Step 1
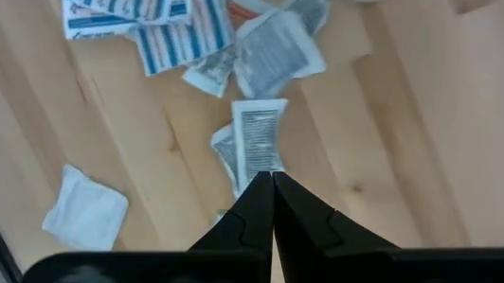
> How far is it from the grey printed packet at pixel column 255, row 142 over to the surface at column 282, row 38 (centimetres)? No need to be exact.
6
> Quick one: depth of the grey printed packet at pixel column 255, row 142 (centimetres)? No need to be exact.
19
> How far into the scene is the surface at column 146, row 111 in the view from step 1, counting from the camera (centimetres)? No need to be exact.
20
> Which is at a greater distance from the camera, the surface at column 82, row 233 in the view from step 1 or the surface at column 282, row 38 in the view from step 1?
surface at column 82, row 233 in the view from step 1
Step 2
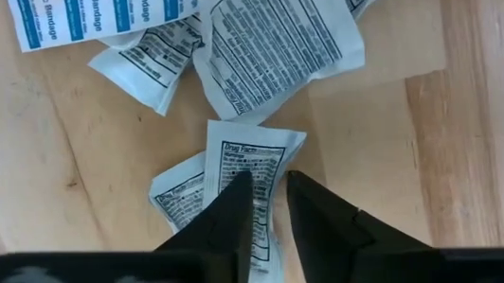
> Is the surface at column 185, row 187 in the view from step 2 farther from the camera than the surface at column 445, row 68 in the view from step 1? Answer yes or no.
no
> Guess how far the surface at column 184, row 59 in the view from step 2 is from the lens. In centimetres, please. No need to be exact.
9
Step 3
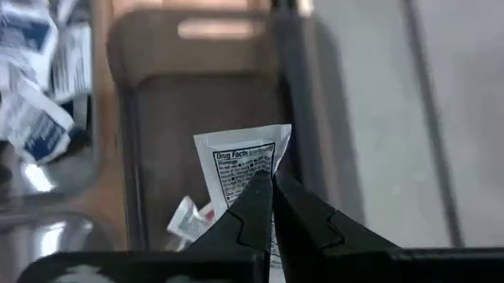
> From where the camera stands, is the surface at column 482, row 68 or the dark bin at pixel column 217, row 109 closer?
dark bin at pixel column 217, row 109
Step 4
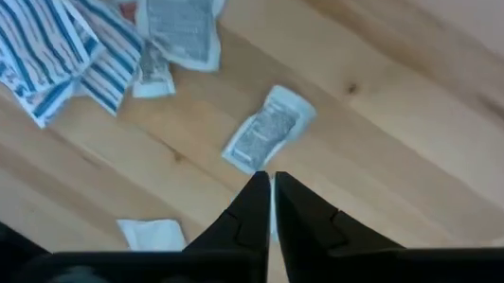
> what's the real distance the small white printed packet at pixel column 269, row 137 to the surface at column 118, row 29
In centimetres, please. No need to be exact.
10
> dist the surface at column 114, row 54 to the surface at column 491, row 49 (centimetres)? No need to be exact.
19
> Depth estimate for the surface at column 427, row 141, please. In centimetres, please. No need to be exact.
17
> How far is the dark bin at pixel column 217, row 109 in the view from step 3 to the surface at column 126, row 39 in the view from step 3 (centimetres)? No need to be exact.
9
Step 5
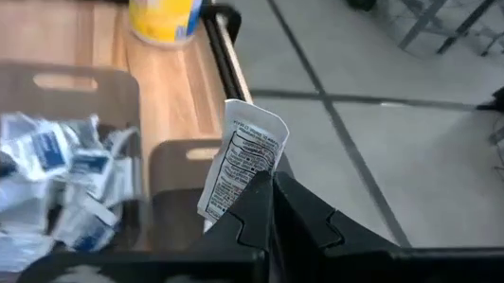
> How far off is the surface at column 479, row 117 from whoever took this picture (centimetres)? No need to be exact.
273
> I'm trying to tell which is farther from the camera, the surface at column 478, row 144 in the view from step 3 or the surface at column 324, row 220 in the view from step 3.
surface at column 478, row 144 in the view from step 3
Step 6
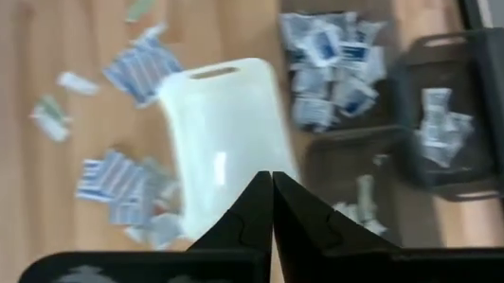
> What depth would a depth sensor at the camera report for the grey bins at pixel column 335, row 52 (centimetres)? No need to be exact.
40
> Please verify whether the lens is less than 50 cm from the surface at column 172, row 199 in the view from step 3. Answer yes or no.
yes
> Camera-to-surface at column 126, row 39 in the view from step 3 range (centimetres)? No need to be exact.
17
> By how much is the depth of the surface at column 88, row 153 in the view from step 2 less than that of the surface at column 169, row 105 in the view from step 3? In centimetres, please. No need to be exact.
13
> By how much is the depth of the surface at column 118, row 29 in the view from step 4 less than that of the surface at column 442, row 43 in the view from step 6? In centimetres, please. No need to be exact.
22
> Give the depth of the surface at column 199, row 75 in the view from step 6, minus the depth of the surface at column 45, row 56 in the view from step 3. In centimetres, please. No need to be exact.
22
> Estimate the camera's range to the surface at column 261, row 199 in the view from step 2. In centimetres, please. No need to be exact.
11
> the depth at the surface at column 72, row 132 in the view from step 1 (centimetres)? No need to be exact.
22
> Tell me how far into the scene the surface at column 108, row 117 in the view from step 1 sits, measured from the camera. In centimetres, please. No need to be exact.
21
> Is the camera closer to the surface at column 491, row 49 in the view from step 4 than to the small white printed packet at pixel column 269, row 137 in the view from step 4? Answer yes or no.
yes
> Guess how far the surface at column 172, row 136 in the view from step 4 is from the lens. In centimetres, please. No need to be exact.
20
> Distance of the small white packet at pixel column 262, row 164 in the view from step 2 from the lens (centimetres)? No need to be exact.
10
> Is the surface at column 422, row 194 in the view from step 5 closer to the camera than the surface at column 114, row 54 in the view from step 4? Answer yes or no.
no
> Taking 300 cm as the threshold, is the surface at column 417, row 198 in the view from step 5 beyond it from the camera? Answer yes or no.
no
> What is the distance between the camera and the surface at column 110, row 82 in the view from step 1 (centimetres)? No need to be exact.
21
